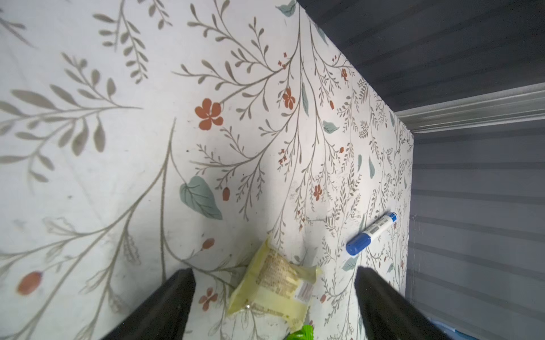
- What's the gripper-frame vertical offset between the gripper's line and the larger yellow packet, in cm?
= down: 4
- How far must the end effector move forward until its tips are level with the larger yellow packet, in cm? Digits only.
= 2
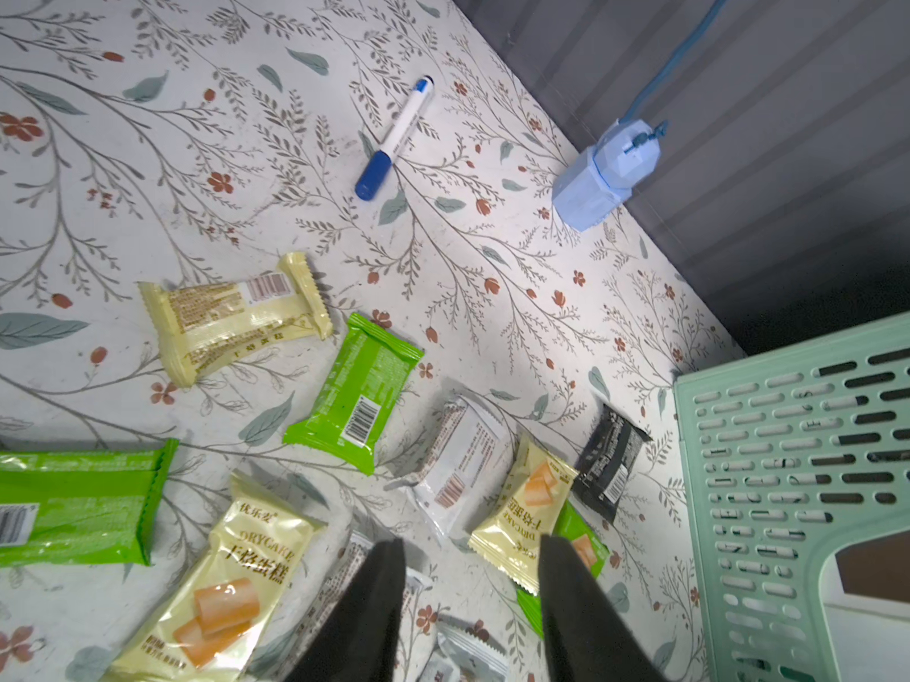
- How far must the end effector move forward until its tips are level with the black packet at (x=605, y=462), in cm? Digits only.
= 17
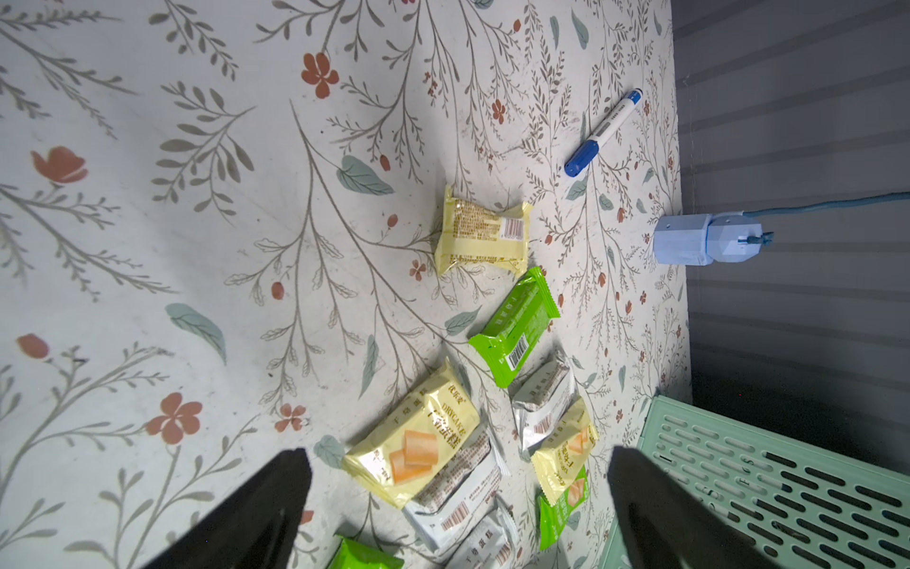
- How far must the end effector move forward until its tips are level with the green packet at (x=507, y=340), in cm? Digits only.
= 13
